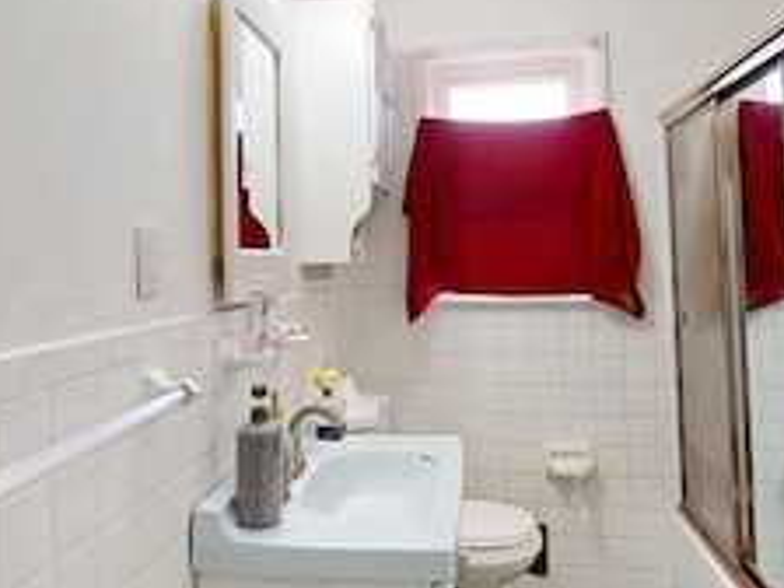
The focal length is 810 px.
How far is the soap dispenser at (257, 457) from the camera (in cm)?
148.0
